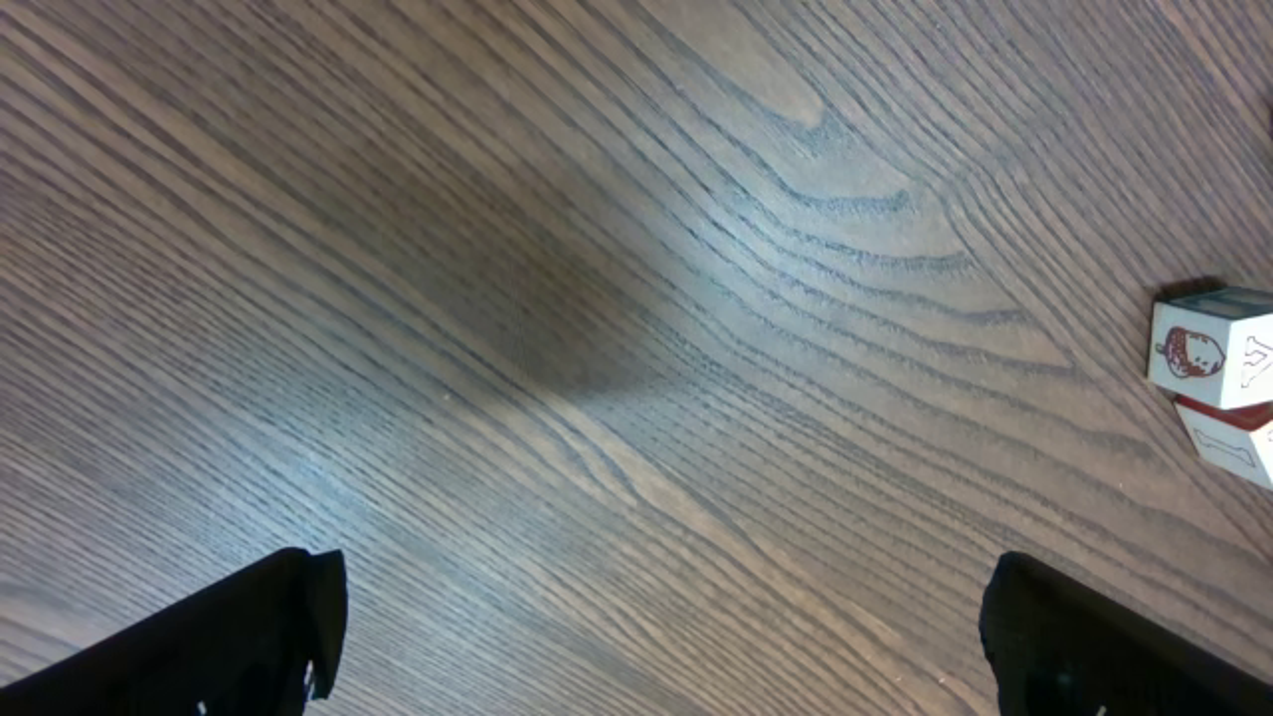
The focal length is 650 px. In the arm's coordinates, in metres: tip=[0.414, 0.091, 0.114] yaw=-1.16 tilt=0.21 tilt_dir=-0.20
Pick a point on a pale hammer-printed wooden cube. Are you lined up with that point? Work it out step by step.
Pale hammer-printed wooden cube: pixel (1214, 327)
Going straight down, the gripper lands at: (591, 356)
Error right in the picture ≈ 0.200 m
Error up in the picture ≈ 0.013 m
Picture right, in the arm's axes = (cos(yaw), sin(yaw)) = (cos(-1.16), sin(-1.16)) = (0.399, -0.917)
Picture up, in the arm's axes = (-sin(yaw), cos(yaw)) = (0.917, 0.399)
Move = error right * picture right + error up * picture up = 0.200 * (0.399, -0.917) + 0.013 * (0.917, 0.399) = (0.092, -0.178) m
Target = tip + move = (0.414, 0.091) + (0.092, -0.178) = (0.506, -0.087) m
Distance to move = sqrt(0.092^2 + (-0.178)^2) = 0.200 m
Lined up (within 0.02 m)? 0.200 >= 0.02, so no
